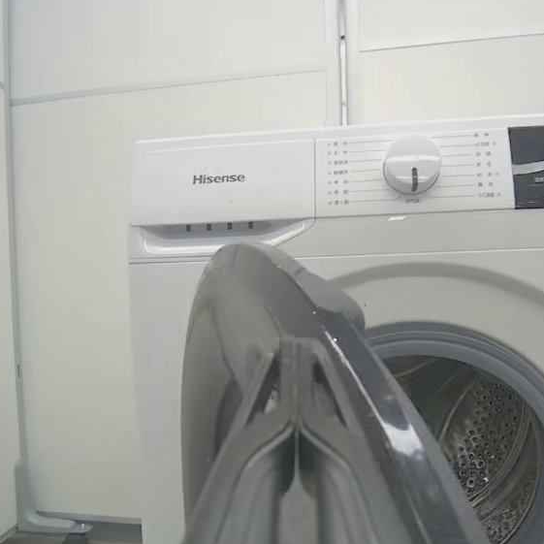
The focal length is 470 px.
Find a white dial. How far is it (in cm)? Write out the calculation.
Pixel: (412, 158)
Edges: (412, 136), (412, 194)
Size in the image = 194 − 136 = 58 px
Physical size ≈ 4.9 cm
Distance from the camera = focal length × physical size ÷ size in the image = 470 × 4.9 ÷ 58 = 39.7 cm
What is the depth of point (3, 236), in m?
1.094
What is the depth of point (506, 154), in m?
0.396
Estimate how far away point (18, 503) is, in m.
1.175
